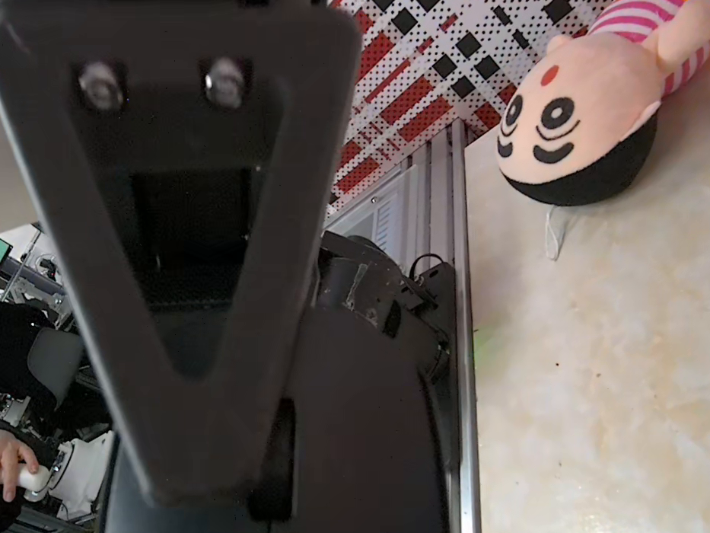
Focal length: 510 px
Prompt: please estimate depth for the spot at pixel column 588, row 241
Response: The camera is separated from the spot at pixel column 588, row 241 by 0.436m.

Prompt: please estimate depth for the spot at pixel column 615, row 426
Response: The camera is separated from the spot at pixel column 615, row 426 by 0.344m.

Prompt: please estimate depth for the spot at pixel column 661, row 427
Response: The camera is separated from the spot at pixel column 661, row 427 by 0.326m.

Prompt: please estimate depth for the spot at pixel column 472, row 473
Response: The camera is separated from the spot at pixel column 472, row 473 by 0.392m.

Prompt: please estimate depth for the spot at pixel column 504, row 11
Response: The camera is separated from the spot at pixel column 504, row 11 by 0.588m.

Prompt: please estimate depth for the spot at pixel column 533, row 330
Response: The camera is separated from the spot at pixel column 533, row 330 by 0.426m.

